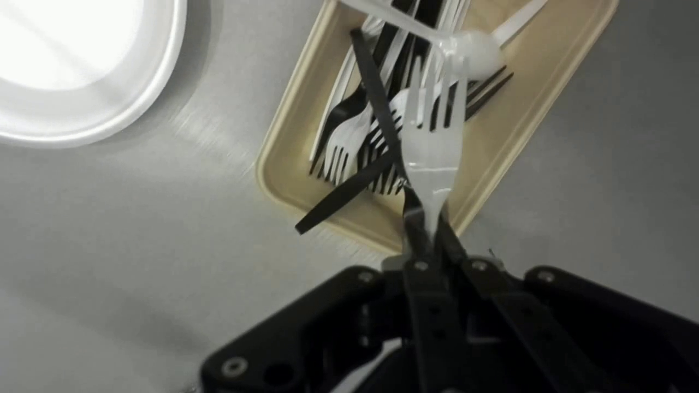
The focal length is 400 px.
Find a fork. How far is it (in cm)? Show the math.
Pixel: (430, 148)
Endpoints: (401, 143), (461, 149)
Span in pixels = √((461 − 401)² + (149 − 143)²) = 60 px
Physical span ≈ 2.7 cm
Distance = focal length × physical span ÷ span in pixels = 400 × 2.7 ÷ 60 = 18.0 cm
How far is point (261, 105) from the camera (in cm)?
29.1
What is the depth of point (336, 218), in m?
0.28
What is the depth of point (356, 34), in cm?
25.2
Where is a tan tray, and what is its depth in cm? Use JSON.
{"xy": [547, 51], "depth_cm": 24.9}
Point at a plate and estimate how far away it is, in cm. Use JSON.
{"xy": [90, 51], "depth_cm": 27.2}
